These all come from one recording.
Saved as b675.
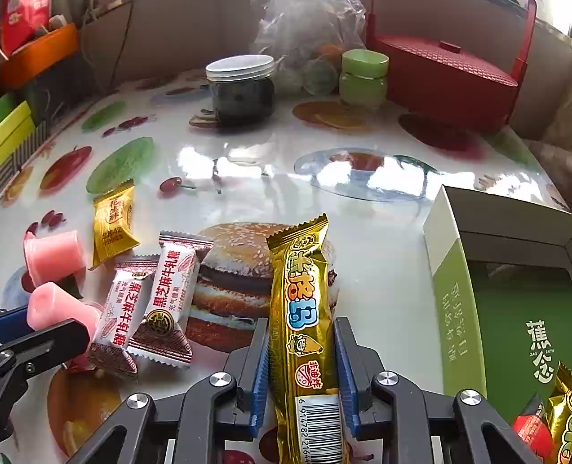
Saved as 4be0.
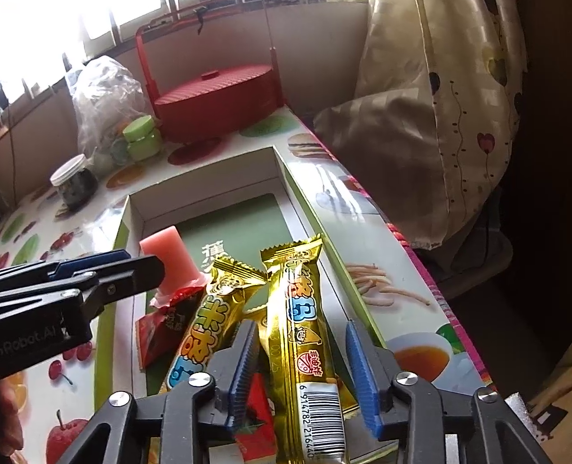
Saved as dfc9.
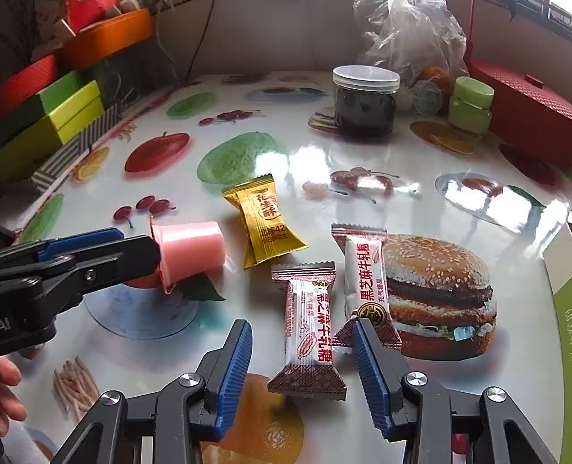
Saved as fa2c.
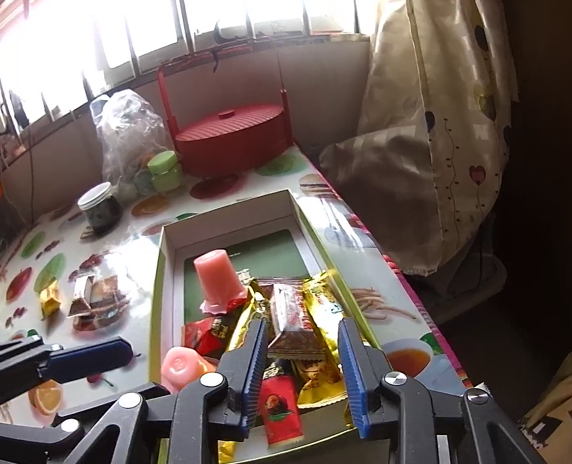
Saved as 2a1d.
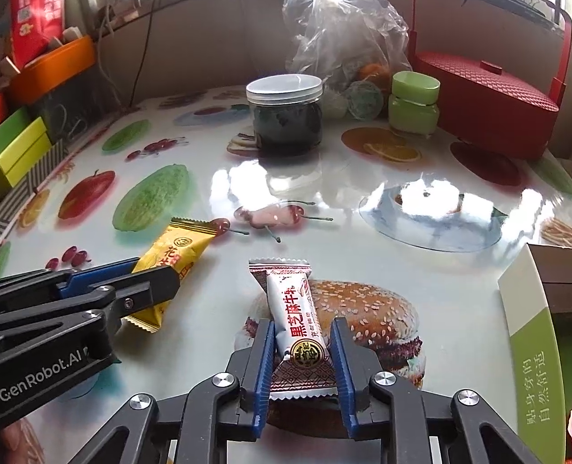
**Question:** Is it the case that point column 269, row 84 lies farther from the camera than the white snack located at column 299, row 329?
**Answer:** Yes.

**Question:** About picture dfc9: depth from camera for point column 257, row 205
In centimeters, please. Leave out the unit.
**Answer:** 17.4

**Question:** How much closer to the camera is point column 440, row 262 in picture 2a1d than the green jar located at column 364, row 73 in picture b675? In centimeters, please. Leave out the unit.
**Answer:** 9.8

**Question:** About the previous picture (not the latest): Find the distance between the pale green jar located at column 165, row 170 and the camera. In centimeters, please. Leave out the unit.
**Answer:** 42.1

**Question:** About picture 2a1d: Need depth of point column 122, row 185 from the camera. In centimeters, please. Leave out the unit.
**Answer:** 25.2

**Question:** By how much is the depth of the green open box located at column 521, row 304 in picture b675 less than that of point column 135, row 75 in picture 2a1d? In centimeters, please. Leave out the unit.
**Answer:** 34.2

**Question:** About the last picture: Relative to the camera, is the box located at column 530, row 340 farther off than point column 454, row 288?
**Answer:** No.

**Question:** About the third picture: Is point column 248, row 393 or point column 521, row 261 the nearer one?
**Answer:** point column 248, row 393

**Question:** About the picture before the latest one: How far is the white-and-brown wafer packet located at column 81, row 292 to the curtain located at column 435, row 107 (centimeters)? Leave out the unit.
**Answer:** 65.6

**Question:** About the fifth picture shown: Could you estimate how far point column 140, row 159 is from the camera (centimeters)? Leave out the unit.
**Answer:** 28.7

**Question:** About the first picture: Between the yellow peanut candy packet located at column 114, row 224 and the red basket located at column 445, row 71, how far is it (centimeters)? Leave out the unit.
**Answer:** 33.6

